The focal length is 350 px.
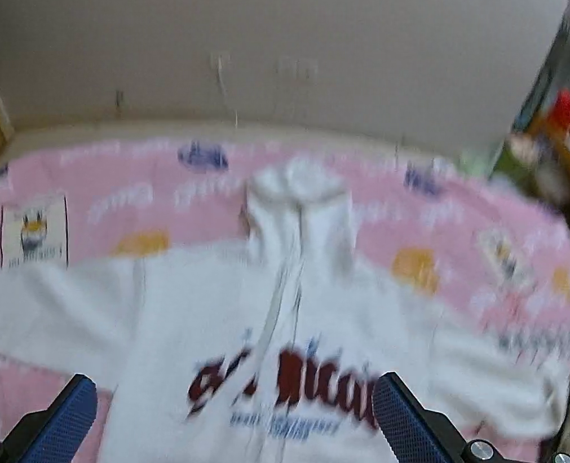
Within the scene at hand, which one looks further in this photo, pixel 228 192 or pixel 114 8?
pixel 114 8

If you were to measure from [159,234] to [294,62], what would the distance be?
1.125 metres

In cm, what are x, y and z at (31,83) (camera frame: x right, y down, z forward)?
(-122.0, -81.5, 127.8)

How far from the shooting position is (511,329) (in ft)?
2.036

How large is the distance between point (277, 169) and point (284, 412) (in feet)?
1.609

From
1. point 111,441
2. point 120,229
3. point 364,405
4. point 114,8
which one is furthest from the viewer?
point 114,8

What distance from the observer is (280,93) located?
60.15 inches

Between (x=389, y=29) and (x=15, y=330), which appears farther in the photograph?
(x=389, y=29)

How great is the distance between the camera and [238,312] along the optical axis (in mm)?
555

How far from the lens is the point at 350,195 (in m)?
0.750

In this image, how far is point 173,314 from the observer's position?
0.529 meters

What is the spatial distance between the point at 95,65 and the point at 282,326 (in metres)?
1.480

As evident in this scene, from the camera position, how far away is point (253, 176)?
72.4cm

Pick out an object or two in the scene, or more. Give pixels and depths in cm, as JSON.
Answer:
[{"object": "hoodie", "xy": [260, 415], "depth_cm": 45.8}, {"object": "pink blanket", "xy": [136, 198], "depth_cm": 65.6}]

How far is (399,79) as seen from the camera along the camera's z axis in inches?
57.01

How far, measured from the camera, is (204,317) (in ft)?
1.764

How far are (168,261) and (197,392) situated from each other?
0.234 metres

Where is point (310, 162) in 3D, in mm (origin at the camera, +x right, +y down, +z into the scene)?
(60, -158, 776)
